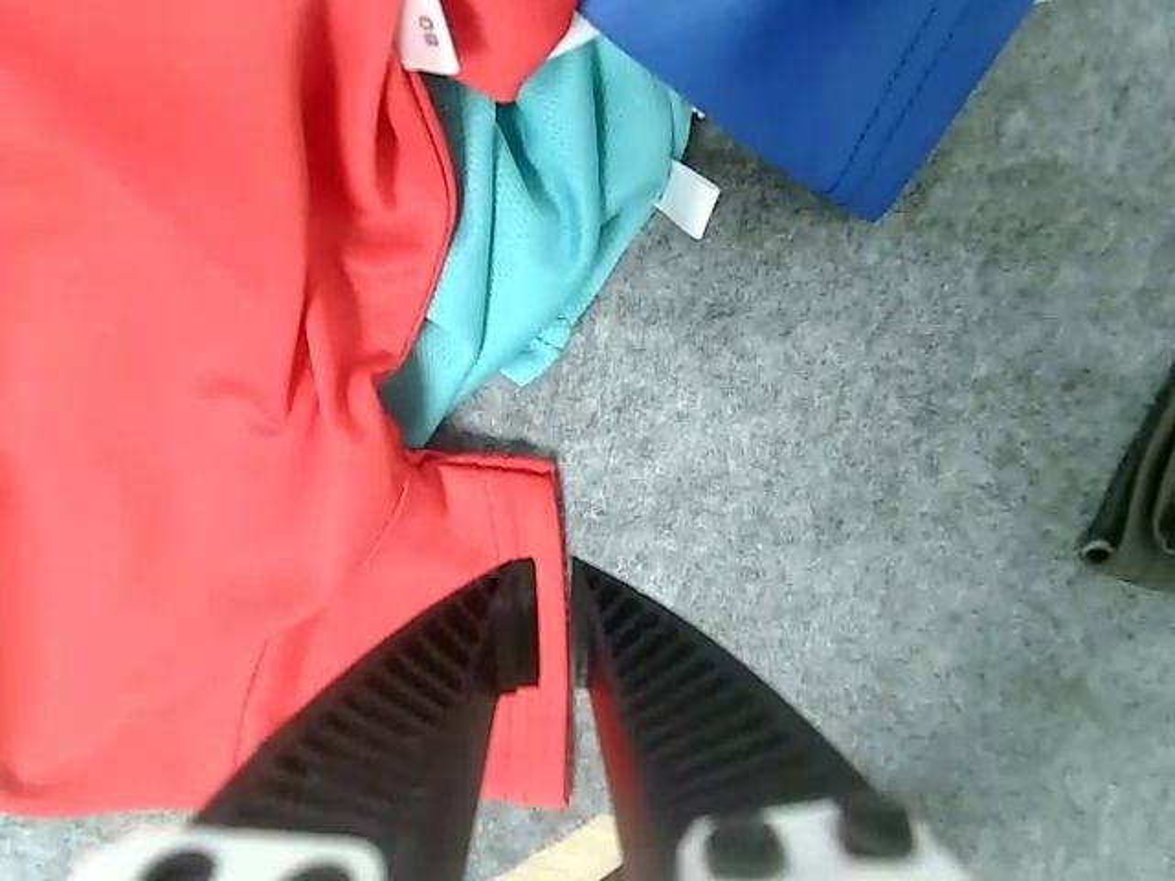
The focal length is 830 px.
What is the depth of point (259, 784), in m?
0.08
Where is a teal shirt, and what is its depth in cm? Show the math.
Position in the image: (549, 204)
Endpoints: (515, 384), (573, 38)
Apparent size = sqrt((573 - 515)**2 + (384 - 38)**2) = 351 px
True size ~ 7.4 cm
Depth = focal length * true size / apparent size = 830 * 7.4 / 351 = 17.5 cm
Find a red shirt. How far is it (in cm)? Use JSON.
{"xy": [186, 369], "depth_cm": 17.5}
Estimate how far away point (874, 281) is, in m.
0.20
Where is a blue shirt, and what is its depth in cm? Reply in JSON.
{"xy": [827, 72], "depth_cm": 16.7}
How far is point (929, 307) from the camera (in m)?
0.20
